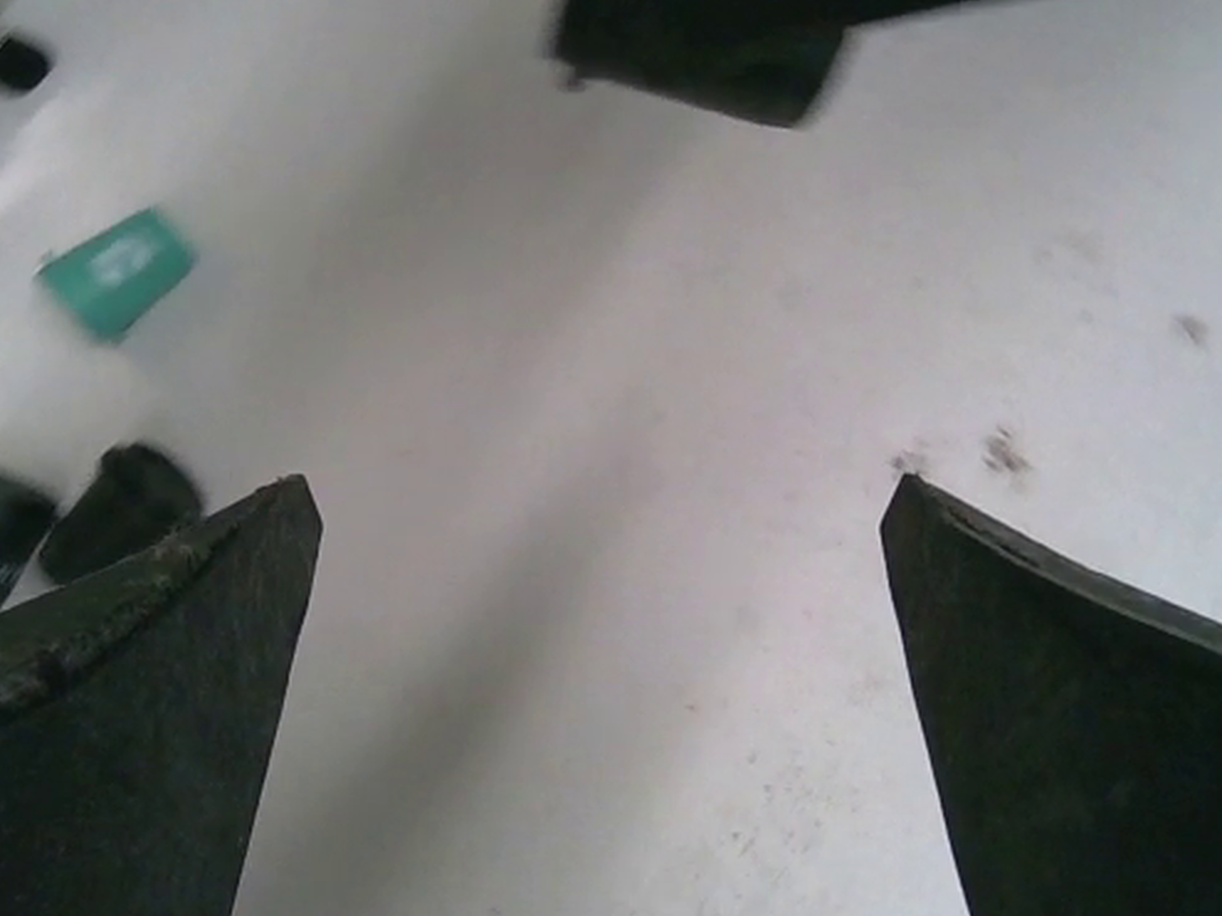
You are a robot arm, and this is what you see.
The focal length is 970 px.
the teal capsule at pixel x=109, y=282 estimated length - 4.2 centimeters
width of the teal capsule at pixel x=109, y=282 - 2.7 centimeters
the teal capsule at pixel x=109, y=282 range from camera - 30.7 centimeters
